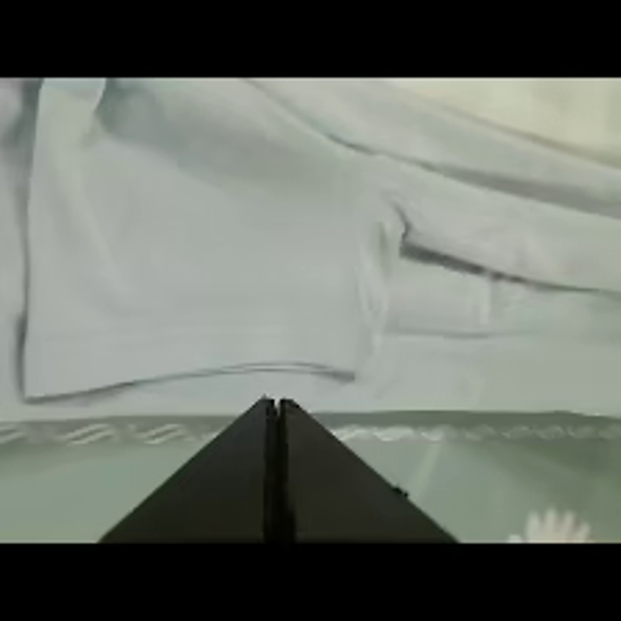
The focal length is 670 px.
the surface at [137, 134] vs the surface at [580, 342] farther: the surface at [580, 342]
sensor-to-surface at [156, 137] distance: 12 in
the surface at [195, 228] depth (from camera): 12 in
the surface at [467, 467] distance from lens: 16 in
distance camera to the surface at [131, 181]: 11 in
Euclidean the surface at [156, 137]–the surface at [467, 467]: 10 in
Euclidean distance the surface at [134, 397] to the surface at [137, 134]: 5 in
